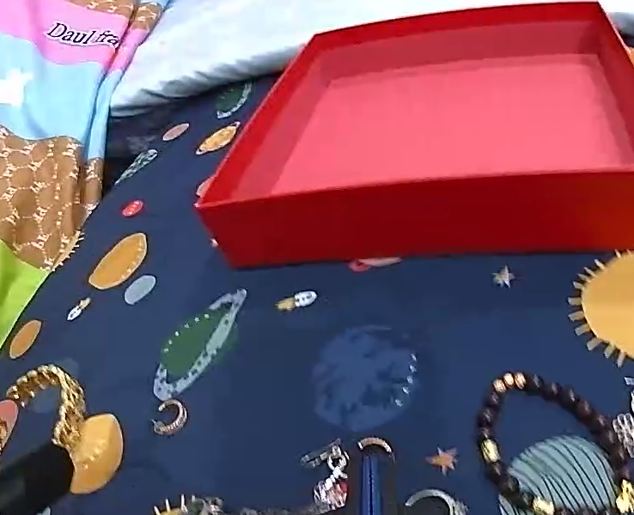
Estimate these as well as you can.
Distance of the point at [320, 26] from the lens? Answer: 19.2 in
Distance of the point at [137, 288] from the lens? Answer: 13.5 in
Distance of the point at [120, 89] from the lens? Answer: 22.5 in
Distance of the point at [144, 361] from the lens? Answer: 11.4 in
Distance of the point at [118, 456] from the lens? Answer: 9.8 in
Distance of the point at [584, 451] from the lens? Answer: 6.8 in
